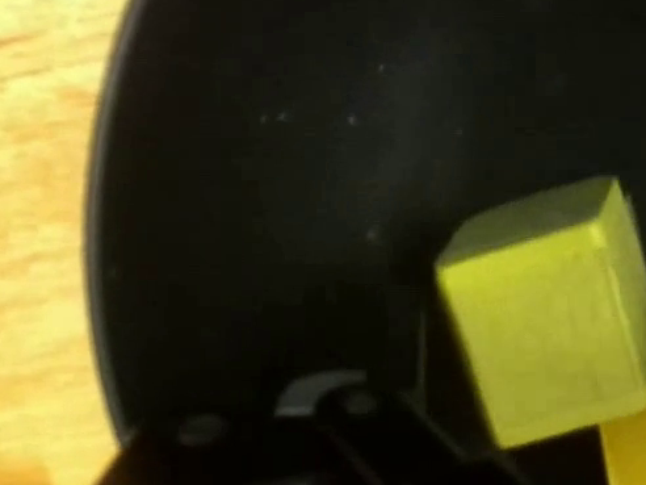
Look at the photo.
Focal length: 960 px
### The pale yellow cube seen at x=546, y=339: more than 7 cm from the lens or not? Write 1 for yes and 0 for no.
1

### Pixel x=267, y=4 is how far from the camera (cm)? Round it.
Around 14 cm.

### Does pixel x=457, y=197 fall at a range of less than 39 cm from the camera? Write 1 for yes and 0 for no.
1

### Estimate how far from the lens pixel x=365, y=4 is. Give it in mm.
Roughly 155 mm from the viewpoint.

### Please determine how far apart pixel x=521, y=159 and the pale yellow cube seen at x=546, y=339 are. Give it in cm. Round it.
Somewhere around 4 cm.

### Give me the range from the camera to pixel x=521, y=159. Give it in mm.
That's 172 mm.

